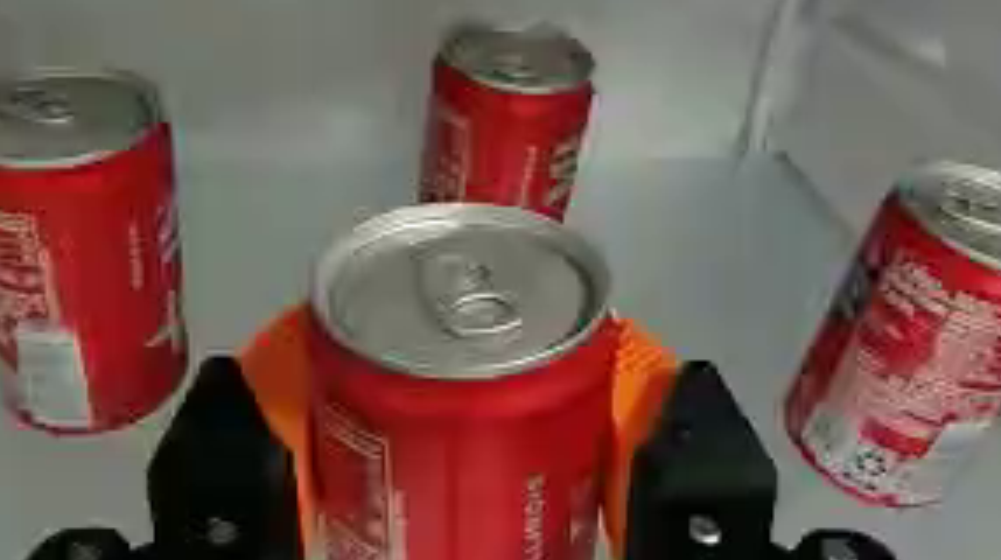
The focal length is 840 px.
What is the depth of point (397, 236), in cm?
15.4
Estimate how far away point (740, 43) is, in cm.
43.2
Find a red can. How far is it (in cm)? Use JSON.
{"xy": [54, 159], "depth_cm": 20.9}
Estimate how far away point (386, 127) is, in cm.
41.5
